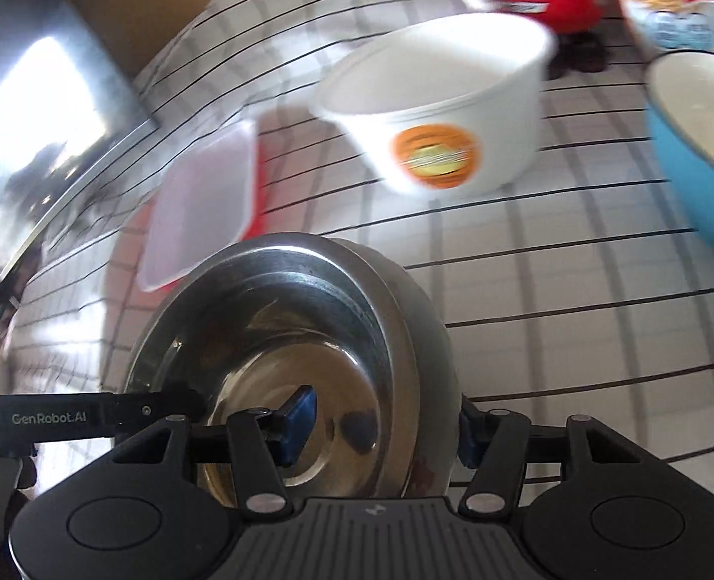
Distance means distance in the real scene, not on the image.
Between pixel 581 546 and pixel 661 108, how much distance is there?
191 millimetres

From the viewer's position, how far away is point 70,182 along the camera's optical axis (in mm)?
372

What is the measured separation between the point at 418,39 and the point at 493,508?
277 millimetres

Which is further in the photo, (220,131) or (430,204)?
(220,131)

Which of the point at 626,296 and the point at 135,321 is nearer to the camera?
the point at 626,296

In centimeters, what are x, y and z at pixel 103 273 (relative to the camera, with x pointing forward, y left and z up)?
(33.9, 27.6, 2.1)

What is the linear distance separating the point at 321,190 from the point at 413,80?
0.388ft

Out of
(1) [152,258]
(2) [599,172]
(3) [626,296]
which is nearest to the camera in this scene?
(3) [626,296]

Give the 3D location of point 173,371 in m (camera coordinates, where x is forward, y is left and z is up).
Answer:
(0.158, 0.087, -0.038)

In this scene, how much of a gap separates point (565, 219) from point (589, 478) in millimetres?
180

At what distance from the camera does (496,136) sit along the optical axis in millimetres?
169

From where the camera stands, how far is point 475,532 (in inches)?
1.82

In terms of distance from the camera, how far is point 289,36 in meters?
0.304

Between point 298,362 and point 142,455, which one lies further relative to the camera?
point 298,362

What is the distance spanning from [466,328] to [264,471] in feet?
0.492

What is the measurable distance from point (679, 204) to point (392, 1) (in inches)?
11.95

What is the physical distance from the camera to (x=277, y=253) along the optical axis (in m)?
0.146

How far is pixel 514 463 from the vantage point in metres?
0.064

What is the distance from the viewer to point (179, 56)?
0.319 m

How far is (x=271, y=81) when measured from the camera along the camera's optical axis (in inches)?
13.13

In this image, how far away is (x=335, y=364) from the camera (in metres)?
0.153

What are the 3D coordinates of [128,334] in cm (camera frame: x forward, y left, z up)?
(30.2, 21.5, -3.9)

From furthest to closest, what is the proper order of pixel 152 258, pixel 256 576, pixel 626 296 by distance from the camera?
pixel 152 258
pixel 626 296
pixel 256 576
